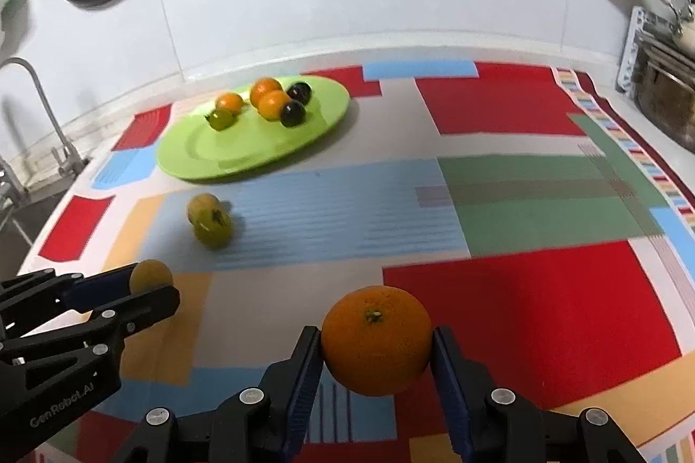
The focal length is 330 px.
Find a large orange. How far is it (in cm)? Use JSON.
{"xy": [376, 332], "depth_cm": 10.0}
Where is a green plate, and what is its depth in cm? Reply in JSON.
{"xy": [192, 150], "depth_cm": 30.1}
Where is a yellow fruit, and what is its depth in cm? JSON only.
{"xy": [148, 275], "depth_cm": 14.3}
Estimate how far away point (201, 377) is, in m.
0.151
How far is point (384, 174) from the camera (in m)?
0.254
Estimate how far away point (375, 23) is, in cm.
36.7
